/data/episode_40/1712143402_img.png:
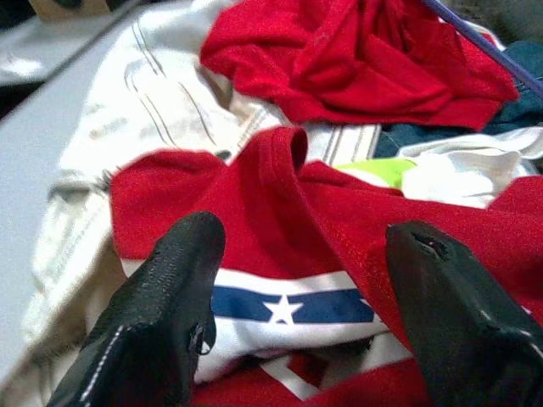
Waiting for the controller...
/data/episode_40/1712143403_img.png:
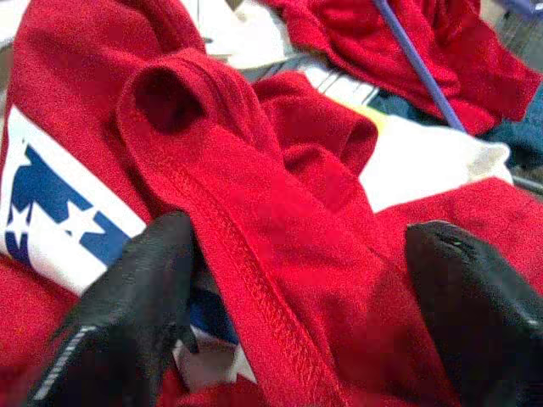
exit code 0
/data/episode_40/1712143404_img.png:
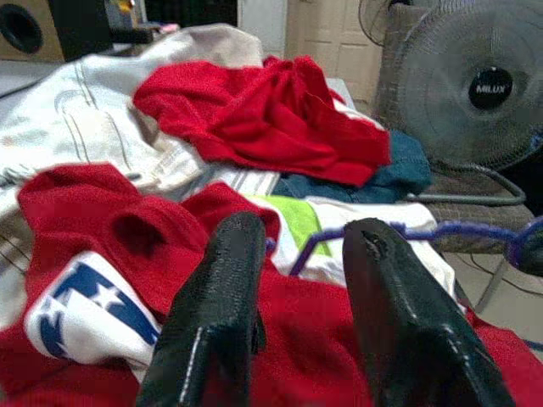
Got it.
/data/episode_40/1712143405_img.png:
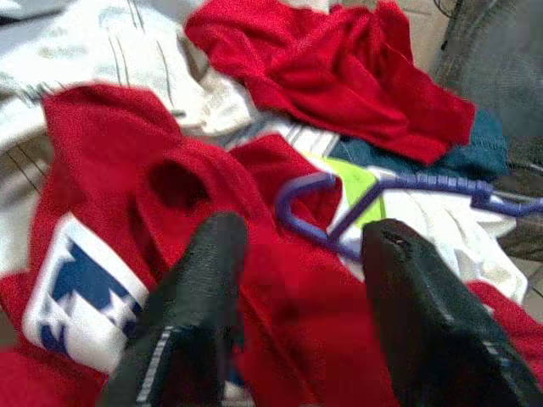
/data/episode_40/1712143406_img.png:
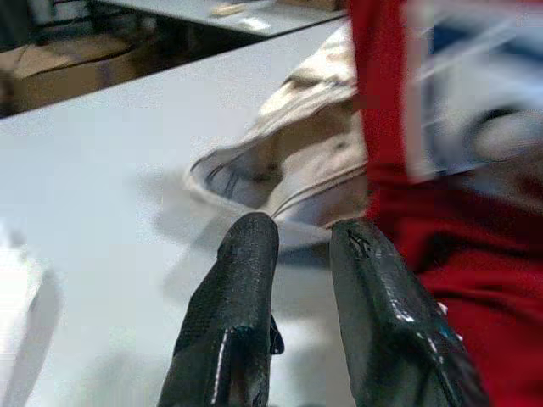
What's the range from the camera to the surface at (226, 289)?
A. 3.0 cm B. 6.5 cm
B
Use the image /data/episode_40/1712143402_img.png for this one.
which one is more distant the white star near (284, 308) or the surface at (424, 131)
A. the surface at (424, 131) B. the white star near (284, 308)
A
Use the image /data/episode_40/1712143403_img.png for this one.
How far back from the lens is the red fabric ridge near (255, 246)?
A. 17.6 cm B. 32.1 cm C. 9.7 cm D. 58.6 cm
C
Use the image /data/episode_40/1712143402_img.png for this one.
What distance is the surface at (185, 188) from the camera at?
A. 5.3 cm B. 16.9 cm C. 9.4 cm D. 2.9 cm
B
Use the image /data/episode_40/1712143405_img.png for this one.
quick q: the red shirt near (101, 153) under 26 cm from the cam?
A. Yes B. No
A
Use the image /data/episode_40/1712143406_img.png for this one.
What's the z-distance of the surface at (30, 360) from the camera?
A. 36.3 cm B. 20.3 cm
B
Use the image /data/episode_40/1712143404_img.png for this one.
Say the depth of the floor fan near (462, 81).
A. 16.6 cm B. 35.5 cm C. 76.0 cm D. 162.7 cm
C
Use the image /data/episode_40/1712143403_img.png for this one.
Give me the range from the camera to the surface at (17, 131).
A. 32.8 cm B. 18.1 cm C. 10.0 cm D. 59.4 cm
C
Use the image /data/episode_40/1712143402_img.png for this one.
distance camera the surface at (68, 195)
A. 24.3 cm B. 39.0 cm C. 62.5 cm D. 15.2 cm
A
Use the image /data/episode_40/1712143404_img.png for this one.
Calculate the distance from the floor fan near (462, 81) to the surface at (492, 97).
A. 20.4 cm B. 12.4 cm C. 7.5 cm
C
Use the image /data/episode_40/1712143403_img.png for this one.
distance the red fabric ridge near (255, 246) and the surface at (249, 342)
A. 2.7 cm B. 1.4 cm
A
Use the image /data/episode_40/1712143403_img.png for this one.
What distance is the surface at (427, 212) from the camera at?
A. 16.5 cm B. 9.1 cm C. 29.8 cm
A
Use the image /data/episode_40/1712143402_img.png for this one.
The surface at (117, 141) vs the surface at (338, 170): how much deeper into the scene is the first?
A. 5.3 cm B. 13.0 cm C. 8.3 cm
A
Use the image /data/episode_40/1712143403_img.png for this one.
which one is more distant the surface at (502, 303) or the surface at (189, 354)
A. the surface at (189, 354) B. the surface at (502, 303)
A
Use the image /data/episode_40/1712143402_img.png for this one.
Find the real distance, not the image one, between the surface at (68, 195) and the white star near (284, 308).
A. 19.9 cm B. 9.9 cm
A
